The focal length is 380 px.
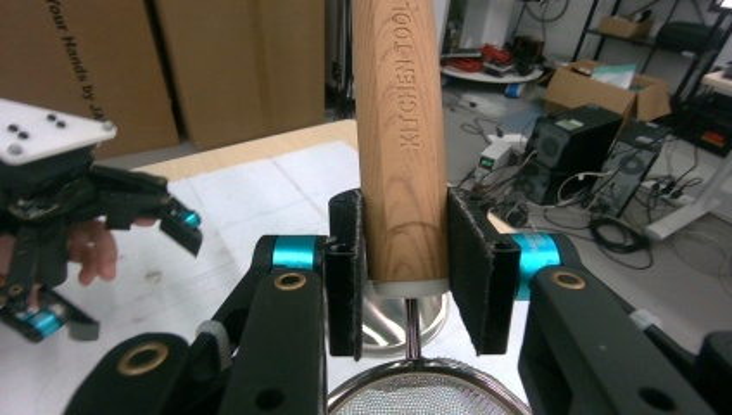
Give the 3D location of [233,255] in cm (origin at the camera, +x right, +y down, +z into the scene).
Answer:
(-15.0, 5.5, 42.9)

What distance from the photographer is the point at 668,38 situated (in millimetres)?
2404

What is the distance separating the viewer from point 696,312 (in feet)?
4.12

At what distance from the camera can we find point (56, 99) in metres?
1.50

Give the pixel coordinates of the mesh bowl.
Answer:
(427, 393)

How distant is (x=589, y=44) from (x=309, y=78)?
2.33 metres

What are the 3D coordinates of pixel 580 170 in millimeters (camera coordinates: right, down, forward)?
(949, -162, 1645)

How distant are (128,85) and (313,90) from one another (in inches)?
34.60

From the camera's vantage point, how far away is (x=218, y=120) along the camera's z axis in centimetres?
184.7

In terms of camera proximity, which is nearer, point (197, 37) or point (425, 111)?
point (425, 111)

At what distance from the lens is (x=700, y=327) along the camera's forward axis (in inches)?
47.43

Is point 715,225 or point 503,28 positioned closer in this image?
point 715,225

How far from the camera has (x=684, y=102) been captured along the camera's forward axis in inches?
93.20

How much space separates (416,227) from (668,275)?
5.661 ft

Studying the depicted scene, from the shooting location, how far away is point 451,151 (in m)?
2.08

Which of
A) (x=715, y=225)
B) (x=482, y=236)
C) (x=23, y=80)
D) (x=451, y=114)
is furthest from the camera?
(x=451, y=114)

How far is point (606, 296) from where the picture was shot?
6.3 cm

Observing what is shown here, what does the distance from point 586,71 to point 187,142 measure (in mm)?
2498
